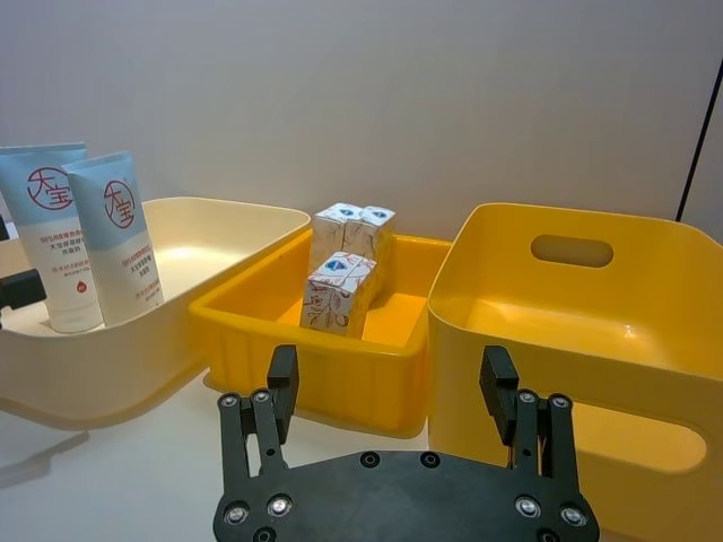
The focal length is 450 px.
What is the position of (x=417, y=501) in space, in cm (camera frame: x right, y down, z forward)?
(1.3, 5.7, 10.8)

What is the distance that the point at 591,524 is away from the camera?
0.103 metres

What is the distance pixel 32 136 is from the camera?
27.46 inches

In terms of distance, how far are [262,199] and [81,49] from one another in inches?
12.93

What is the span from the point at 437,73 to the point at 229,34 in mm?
256

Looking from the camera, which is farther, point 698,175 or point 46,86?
point 46,86

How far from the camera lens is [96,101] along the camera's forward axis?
0.627 meters

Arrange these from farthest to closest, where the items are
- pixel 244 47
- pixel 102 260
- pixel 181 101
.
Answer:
pixel 181 101 > pixel 244 47 > pixel 102 260

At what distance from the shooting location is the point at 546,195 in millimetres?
464

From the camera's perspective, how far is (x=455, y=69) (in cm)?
45.2

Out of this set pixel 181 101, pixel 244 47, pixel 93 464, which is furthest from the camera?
pixel 181 101

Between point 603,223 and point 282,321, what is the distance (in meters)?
0.341

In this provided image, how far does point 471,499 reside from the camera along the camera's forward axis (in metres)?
0.108

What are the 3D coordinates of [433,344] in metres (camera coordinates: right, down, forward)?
(0.040, 0.042, 0.254)

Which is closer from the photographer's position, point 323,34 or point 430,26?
point 430,26

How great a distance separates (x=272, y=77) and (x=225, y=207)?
0.605 feet

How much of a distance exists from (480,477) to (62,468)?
0.956ft

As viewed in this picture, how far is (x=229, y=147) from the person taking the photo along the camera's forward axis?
1.903 feet

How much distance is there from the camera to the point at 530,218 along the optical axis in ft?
1.530

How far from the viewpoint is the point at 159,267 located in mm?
585

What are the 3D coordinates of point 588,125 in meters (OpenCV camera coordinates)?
(0.218, -0.141, 0.428)

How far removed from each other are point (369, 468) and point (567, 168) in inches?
16.43

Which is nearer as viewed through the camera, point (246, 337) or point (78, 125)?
point (246, 337)
